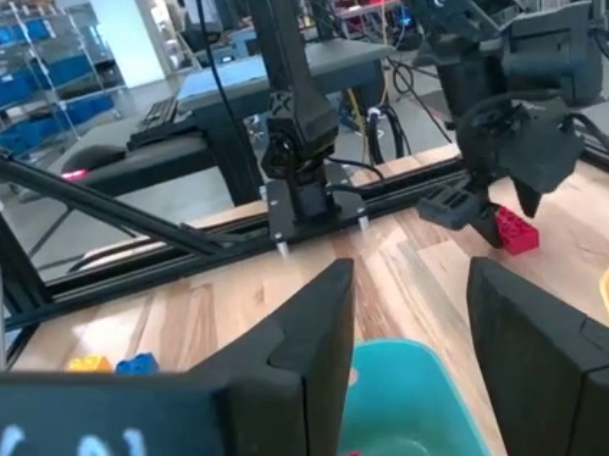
> If one sentence says the red block near (520, 233) is not left of centre and another says the red block near (520, 233) is not right of centre, which sentence is wrong, the second or the first?
The second.
> Would the red block near (520, 233) get closer to the centre if the camera's view shifted right?
Yes.
